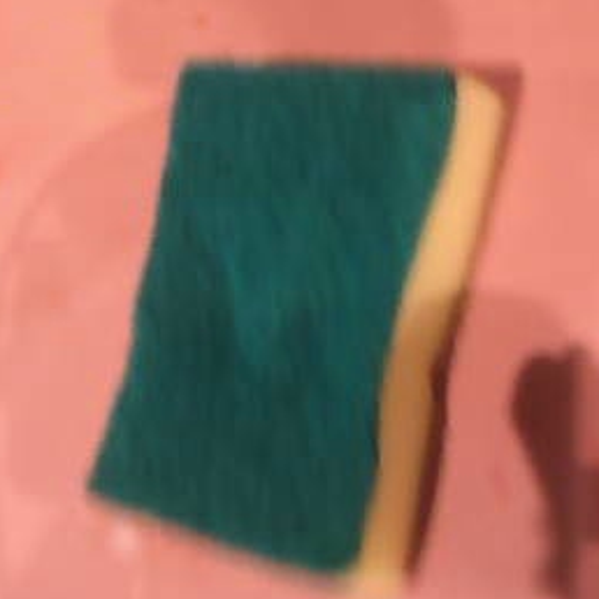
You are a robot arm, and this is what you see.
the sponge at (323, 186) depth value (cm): 21.9
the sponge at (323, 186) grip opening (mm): 69
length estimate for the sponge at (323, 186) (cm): 10.2
